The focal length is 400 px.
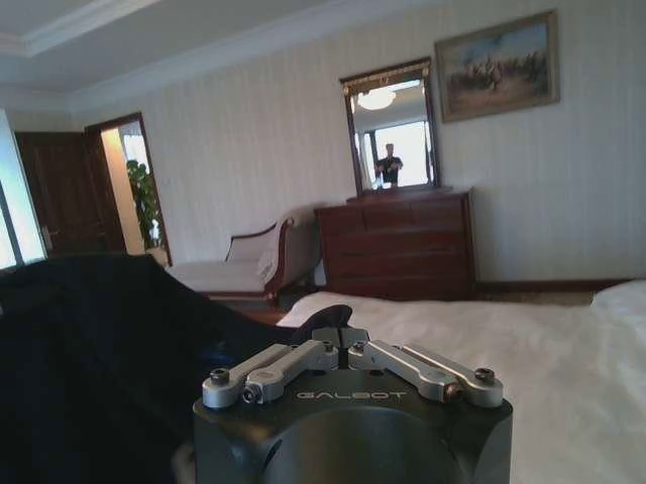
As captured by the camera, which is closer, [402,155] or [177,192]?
[402,155]

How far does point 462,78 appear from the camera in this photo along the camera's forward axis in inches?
116.29

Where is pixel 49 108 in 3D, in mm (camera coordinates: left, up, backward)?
(3007, 1533, -4399)

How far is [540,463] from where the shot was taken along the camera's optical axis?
615 millimetres

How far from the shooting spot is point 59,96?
4485 mm

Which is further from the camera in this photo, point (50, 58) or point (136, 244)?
point (136, 244)

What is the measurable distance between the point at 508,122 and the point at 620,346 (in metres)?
2.373

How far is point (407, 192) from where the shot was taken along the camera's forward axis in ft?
10.345

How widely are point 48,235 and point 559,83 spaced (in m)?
4.938

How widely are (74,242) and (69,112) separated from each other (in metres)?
1.533

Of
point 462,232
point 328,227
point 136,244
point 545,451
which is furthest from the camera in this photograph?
point 136,244

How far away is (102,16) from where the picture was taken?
9.572 ft

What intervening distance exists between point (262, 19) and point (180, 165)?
5.639 feet

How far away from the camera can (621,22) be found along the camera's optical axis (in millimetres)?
2532

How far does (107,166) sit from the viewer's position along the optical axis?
4.755 meters

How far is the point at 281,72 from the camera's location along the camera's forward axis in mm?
3535

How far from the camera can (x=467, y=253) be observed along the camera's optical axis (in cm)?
274.9

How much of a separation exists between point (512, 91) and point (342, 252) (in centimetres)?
171.5

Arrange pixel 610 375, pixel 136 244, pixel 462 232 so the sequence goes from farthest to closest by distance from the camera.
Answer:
1. pixel 136 244
2. pixel 462 232
3. pixel 610 375

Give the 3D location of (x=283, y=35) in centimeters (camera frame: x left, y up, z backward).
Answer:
(30.6, 183.8, -345.1)

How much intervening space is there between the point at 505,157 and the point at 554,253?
0.815 m

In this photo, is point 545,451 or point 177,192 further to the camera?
point 177,192

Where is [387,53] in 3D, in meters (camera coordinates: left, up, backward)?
(-0.552, 1.527, -3.142)
